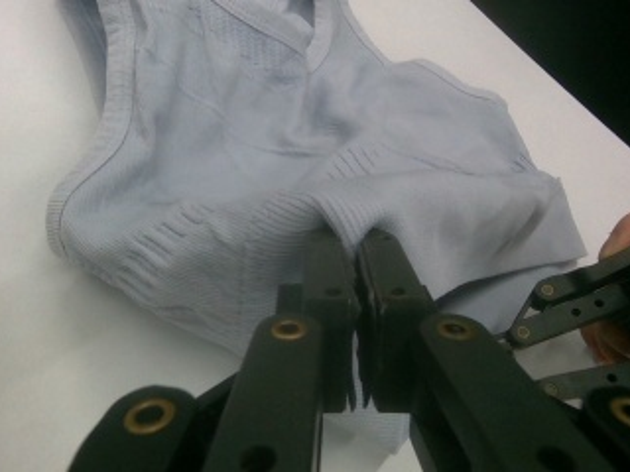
(1) Tell me the distance from the viewpoint to point <361, 443>. Answer in cm. Tell me briefly.
Solution: The depth is 18.0 cm.
(2) How far do you reckon point <361, 443> is from point <26, 254>? Answer in cm. Tell me briefly.
Solution: They're about 15.5 cm apart.
(3) Would point <607, 282> be more than 8 cm from the camera in this shot? Answer yes or no.
Solution: Yes
